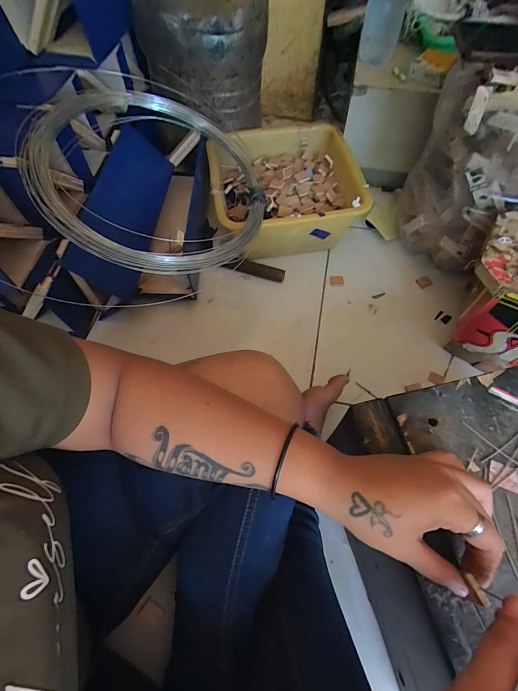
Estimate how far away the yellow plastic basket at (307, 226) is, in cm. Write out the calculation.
Edge pixels: (211, 194), (371, 194)
Physical size ≈ 32.3 cm
Size in pixels = 371 - 211 = 160 px
Focal length ≈ 330 px
Distance from the camera = focal length × physical size / size in pixels = 330 × 32.3 / 160 = 66.6 cm
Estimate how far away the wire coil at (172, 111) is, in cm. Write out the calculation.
Edge pixels: (23, 185), (261, 186)
Physical size ≈ 38.0 cm
Size in pixels = √((261 - 23)² + (186 - 185)²) = 238 px
Distance from the camera = focal length × physical size / size in pixels = 330 × 38.0 / 238 = 52.7 cm
